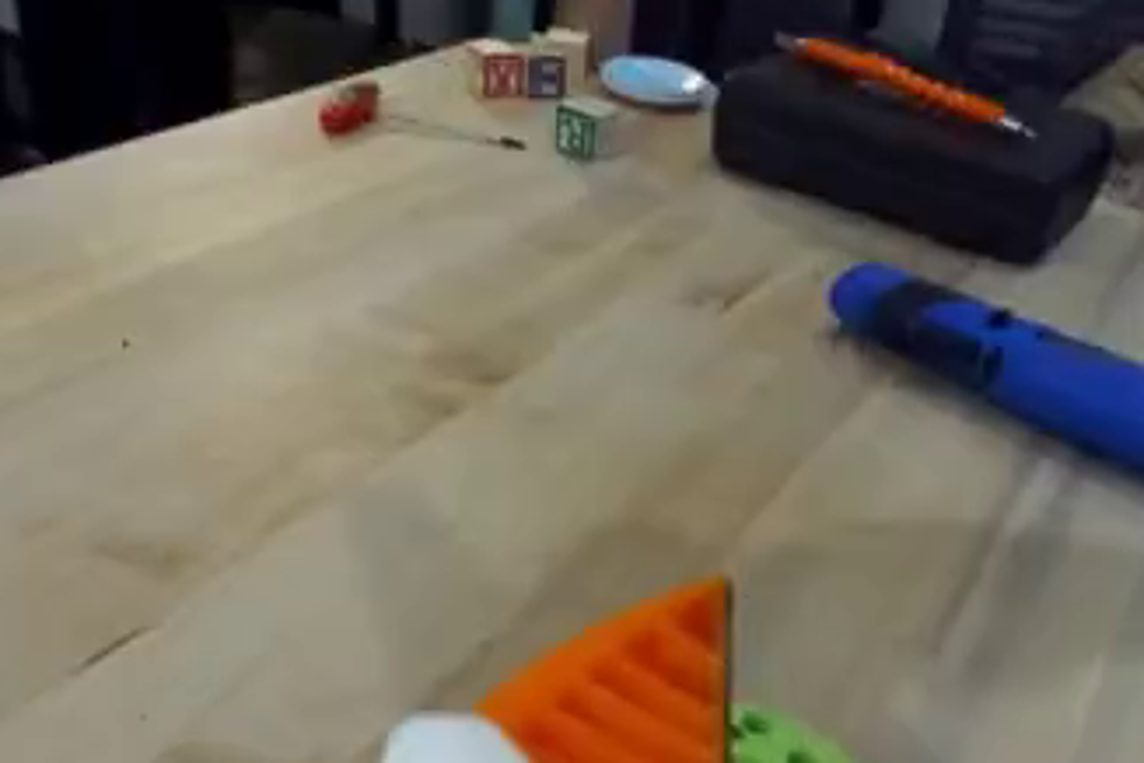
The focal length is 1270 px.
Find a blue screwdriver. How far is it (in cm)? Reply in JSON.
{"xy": [1100, 400], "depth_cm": 59.2}
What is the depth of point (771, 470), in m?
0.555
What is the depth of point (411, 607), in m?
0.443
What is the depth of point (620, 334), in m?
0.637
